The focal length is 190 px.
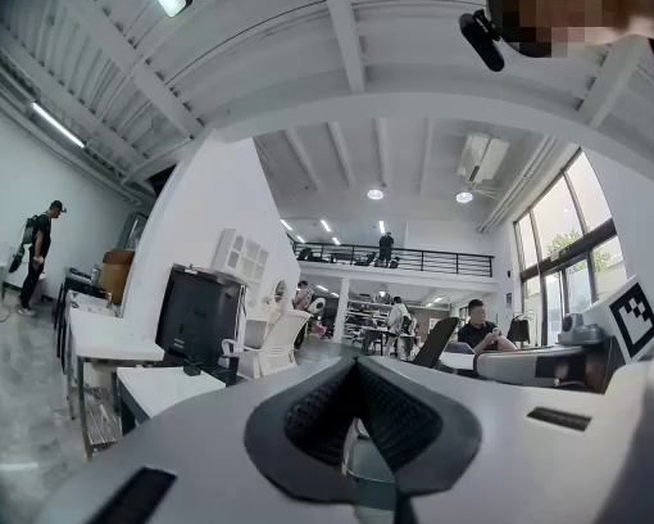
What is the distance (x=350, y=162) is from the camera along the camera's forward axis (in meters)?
6.54

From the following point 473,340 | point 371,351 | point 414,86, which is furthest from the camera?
point 371,351

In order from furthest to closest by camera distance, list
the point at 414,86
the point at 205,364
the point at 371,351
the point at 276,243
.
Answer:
the point at 371,351
the point at 276,243
the point at 205,364
the point at 414,86

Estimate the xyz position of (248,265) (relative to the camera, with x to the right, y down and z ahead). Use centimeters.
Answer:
(-137.3, 5.5, 331.8)

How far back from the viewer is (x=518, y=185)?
138.48 inches

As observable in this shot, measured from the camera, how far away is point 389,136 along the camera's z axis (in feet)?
16.61

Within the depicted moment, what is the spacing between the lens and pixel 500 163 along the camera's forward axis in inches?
152.89

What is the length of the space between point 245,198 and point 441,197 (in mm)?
6744

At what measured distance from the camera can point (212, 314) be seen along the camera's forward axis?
141.4 centimetres

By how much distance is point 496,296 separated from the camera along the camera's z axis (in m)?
4.79

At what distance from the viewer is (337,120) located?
1.36m

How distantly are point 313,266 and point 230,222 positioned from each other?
4.60 meters

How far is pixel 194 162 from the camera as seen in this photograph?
154.8cm

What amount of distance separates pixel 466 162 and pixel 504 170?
151.8cm

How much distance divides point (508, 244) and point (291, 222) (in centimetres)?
845.9

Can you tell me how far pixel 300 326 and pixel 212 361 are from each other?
2.480 feet

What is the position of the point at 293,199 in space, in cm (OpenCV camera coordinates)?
(-150.6, -268.8, 823.0)

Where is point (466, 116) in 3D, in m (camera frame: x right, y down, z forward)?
(0.973, -1.082, 0.984)

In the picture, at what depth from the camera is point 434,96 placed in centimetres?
95.3

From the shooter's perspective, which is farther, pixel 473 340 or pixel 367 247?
pixel 367 247

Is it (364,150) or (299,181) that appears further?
(299,181)

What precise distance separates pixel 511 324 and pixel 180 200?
22.163ft

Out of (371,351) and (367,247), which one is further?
(367,247)
